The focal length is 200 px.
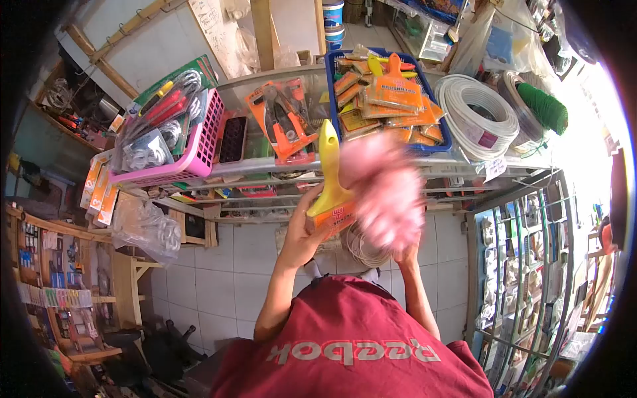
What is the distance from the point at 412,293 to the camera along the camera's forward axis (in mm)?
382

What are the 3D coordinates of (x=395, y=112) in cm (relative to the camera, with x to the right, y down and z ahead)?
(15.1, -16.6, 34.3)

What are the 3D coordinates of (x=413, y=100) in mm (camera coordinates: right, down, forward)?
(179, -182, 311)

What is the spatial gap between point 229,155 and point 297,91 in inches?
11.19

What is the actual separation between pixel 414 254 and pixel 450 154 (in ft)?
0.920

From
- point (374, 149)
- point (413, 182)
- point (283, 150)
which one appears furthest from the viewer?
point (283, 150)

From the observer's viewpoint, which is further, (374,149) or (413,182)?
(413,182)

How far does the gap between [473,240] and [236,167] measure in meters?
1.701

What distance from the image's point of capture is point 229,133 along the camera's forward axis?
1.927 feet

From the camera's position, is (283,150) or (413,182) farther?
(283,150)

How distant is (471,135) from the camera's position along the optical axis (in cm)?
36.1

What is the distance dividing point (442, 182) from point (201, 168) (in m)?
1.082

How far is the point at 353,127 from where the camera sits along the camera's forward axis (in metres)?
0.390

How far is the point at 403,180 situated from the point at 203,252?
1.773m

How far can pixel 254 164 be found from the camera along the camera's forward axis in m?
0.490

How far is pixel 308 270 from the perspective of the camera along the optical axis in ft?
4.578

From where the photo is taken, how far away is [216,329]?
134.9cm

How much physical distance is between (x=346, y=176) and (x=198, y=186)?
0.709 metres

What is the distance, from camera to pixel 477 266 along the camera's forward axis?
1162 millimetres

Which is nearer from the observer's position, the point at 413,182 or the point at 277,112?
the point at 413,182

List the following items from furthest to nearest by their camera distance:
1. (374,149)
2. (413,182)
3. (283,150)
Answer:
(283,150) > (413,182) > (374,149)

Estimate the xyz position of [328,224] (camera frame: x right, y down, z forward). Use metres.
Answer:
(0.020, 0.040, 0.319)

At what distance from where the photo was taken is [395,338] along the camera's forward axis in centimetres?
22.5
